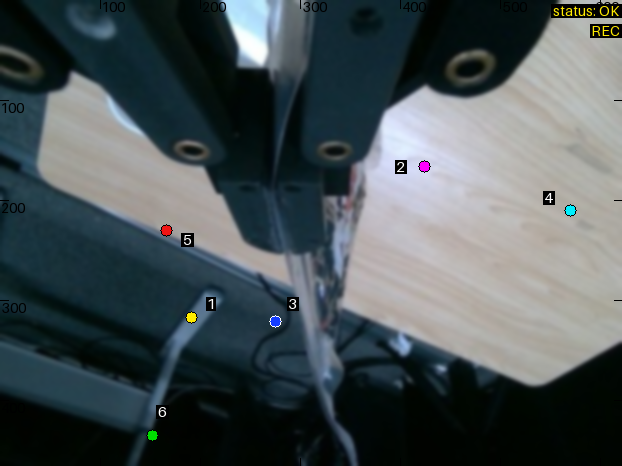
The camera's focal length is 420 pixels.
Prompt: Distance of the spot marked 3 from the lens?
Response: 155.0 cm.

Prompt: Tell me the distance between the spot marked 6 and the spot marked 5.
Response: 151.7 cm.

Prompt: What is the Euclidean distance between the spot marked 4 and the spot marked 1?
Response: 132.7 cm.

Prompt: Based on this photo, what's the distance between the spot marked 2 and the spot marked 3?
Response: 120.5 cm.

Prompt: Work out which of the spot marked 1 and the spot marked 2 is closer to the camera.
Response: The spot marked 2.

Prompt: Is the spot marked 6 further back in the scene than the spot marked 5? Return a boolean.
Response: True

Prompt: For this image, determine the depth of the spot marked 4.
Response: 46.1 cm.

